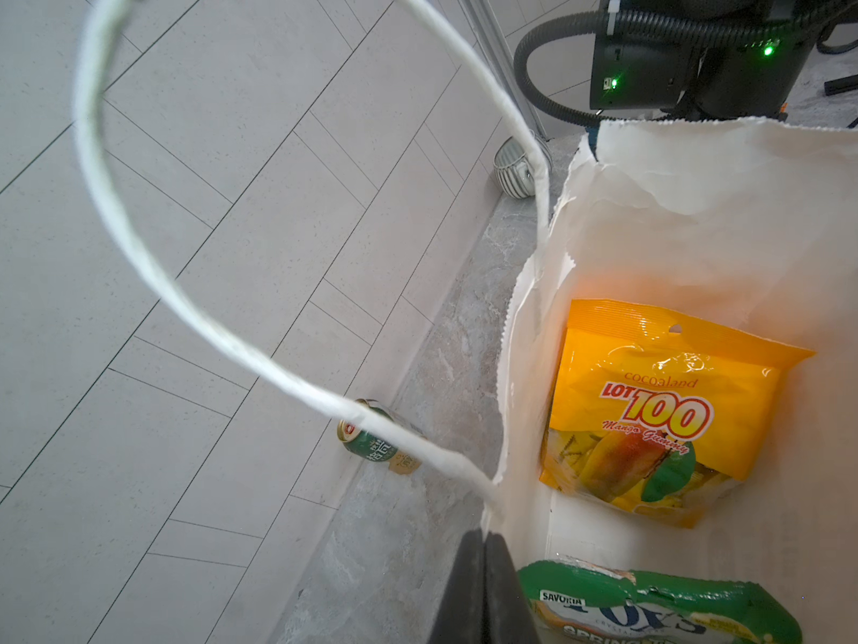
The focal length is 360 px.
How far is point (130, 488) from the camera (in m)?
0.403
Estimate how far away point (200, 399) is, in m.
0.441
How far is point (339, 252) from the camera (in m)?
0.540
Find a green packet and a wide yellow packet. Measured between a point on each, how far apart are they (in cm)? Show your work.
Green packet: pixel (681, 618), depth ≈ 15.6 cm
Wide yellow packet: pixel (667, 383), depth ≈ 20.0 cm
Offset in the image plane ≈ 9.2 cm
Depth offset = 20.0 - 15.6 = 4.4 cm
Distance = sqrt(offset in the image plane^2 + depth offset^2) = sqrt(9.2^2 + 4.4^2) = 10.2 cm
